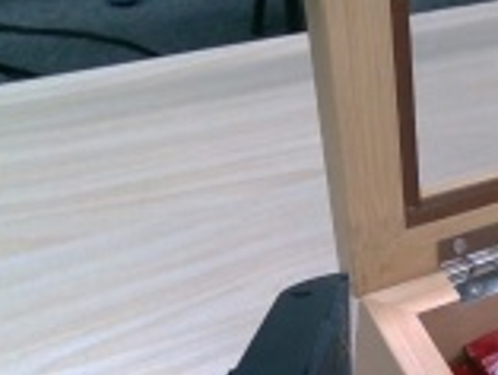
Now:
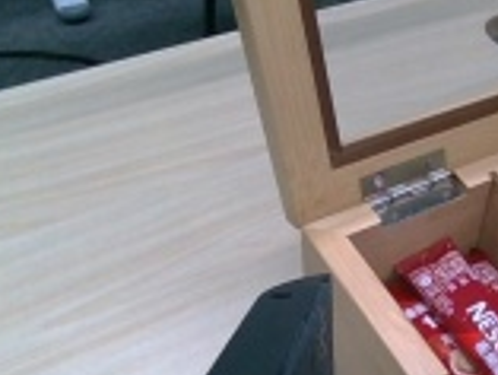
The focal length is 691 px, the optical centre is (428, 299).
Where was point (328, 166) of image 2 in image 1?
[401, 224]
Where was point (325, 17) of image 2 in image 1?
[417, 39]
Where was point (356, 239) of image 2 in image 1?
[427, 318]
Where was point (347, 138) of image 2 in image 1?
[428, 189]
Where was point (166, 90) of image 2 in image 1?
[209, 96]
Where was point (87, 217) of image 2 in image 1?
[104, 239]
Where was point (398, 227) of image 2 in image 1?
[477, 304]
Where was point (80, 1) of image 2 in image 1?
out of view
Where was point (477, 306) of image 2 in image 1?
out of view
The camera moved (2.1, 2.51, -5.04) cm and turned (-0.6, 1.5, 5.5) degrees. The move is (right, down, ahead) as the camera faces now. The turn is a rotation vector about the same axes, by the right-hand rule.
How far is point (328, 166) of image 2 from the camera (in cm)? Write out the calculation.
Same point in image 1: (401, 224)
Lens distortion: small
With the camera's turn undone = (401, 224) rotated by (0.6, -1.5, -5.5) degrees = (375, 220)
Shift in y = 220 - 166 = 54 px
Pixels from centre = 220 - 299 = -79 px
Depth = (focal length * move down - pixels from centre * move ahead) / shift = (691 * 2.51 - (-79) * (-5.04)) / 54 = (1734.41 - 398.16) / 54 = 1336.25 / 54 = 24.7 cm
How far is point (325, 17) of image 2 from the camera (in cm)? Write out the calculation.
Same point in image 1: (417, 39)
Lens distortion: small
With the camera's turn undone = (417, 39) rotated by (0.6, -1.5, -5.5) degrees = (373, 34)
Shift in x = 373 - 325 = 48 px
Pixels from centre = 373 - 428 = -55 px
Depth = (focal length * move right - pixels from centre * move ahead) / shift = (691 * 2.1 - (-55) * (-5.04)) / 48 = (1451.1 - 277.2) / 48 = 1173.9 / 48 = 24.5 cm
